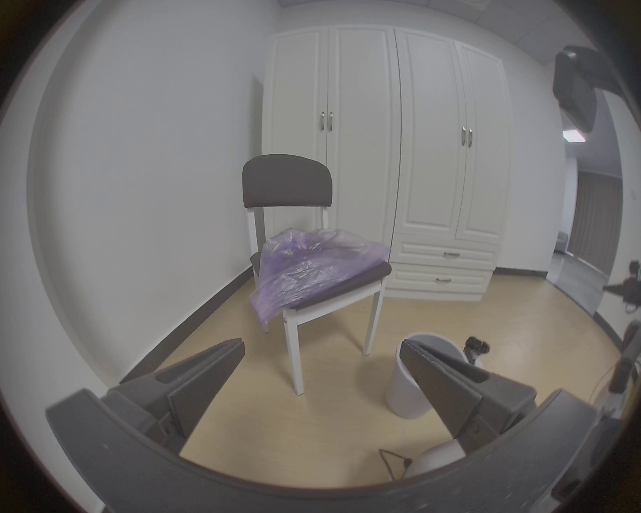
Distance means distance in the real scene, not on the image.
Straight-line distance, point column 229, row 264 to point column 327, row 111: 1104 millimeters.
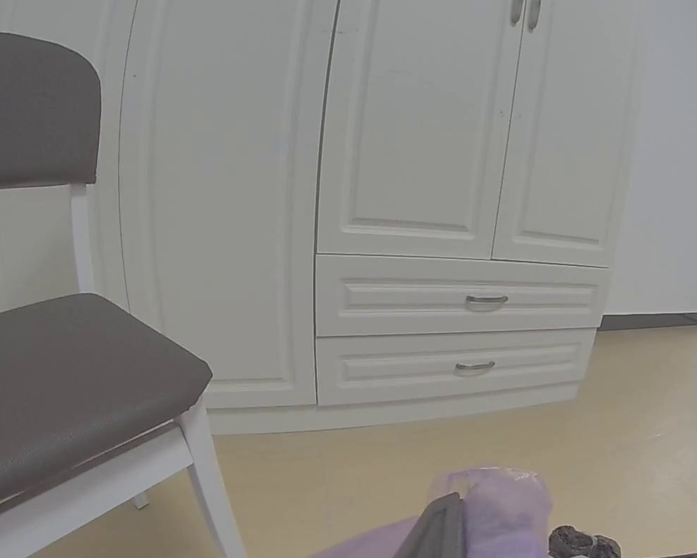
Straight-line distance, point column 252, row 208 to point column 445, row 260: 419 millimeters.
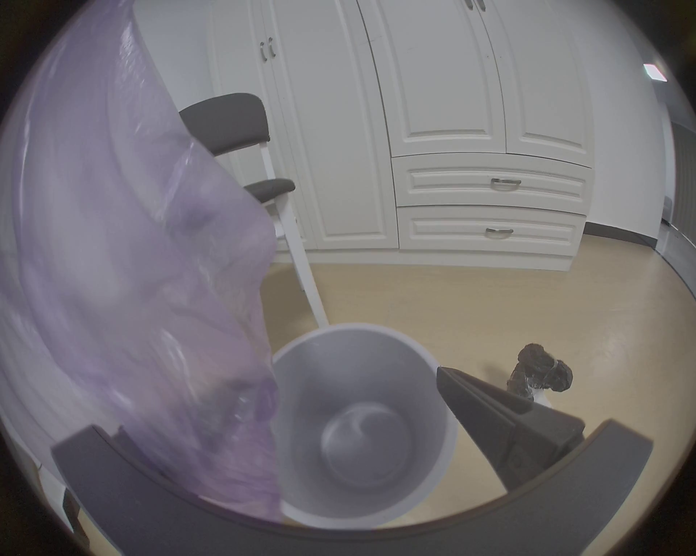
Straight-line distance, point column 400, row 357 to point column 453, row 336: 330 millimeters.
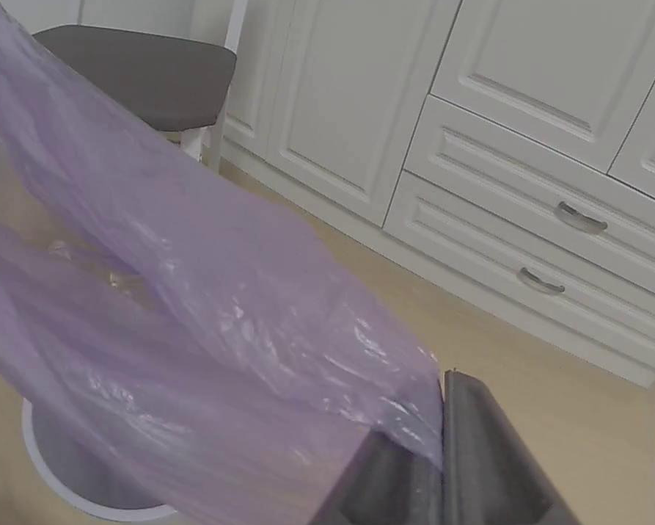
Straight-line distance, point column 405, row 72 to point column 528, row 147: 305 millimeters.
